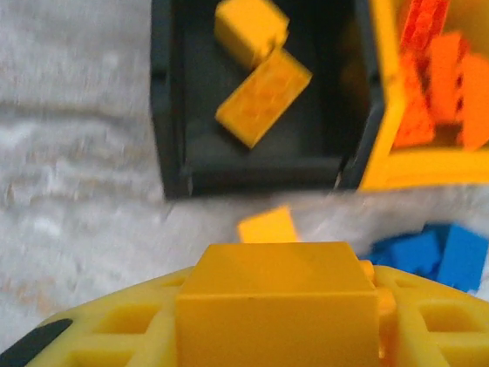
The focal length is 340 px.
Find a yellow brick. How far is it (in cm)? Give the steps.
Location: (277, 309)
Opposite edges: (176, 304), (377, 304)
Size in pixels = 377 − 176 = 201 px
Physical size ≈ 3.5 cm
Distance = focal length × physical size / size in pixels = 340 × 3.5 / 201 = 5.9 cm
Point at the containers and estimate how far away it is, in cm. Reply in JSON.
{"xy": [253, 177], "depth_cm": 20.1}
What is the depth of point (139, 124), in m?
0.231
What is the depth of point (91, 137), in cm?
22.2
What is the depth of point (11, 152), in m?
0.211
